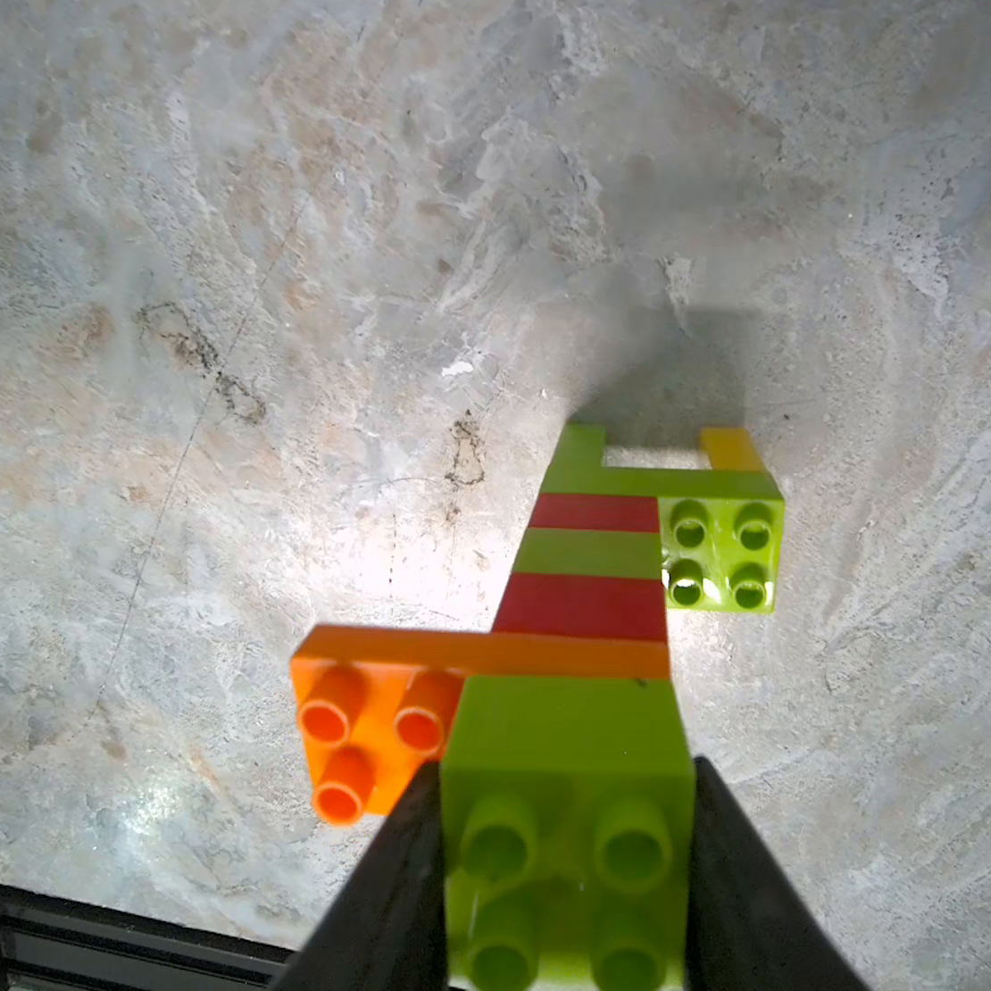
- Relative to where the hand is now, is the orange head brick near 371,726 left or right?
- left
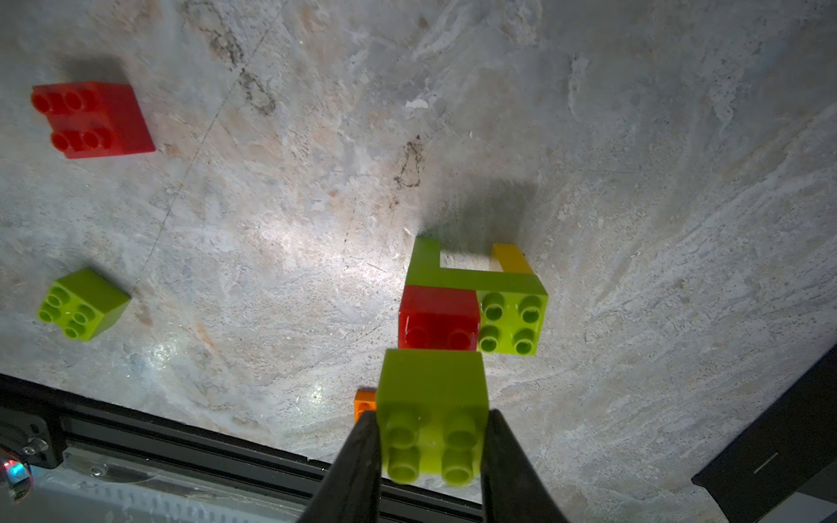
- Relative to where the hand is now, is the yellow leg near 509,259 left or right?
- right
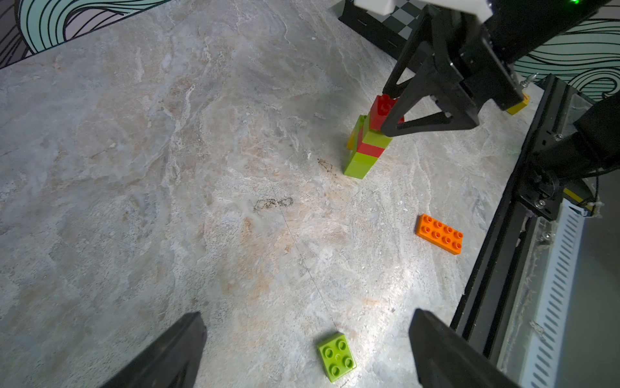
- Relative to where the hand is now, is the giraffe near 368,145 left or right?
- right
